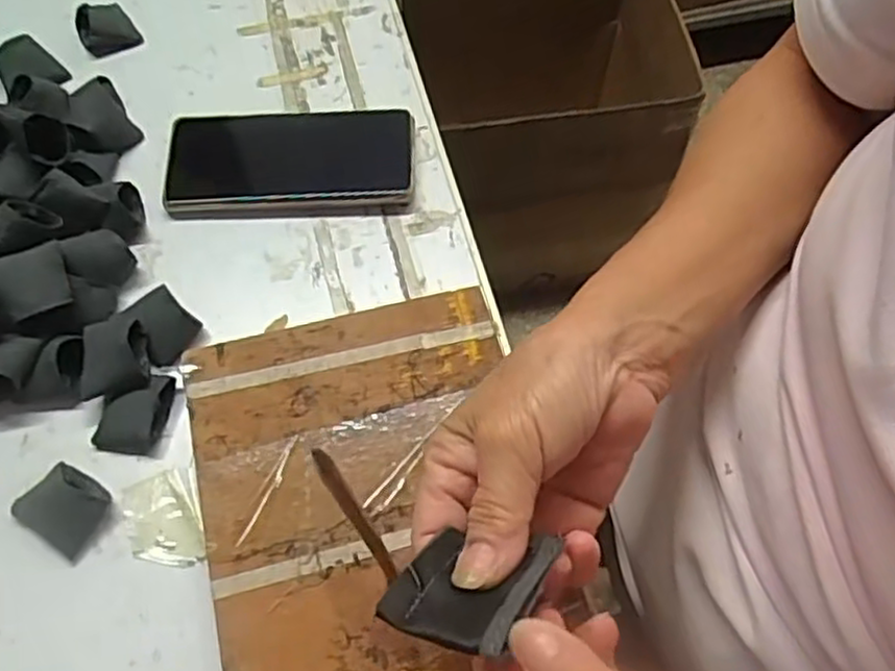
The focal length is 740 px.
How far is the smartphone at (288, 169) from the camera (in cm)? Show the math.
Opposite edges: (167, 168), (414, 158)
Physical span across the line of sight ≈ 16.4 cm
Apparent span = √((414 − 167)² + (168 − 158)²) = 247 px
Distance from the camera = focal length × physical span / apparent span = 740 × 16.4 / 247 = 49.1 cm
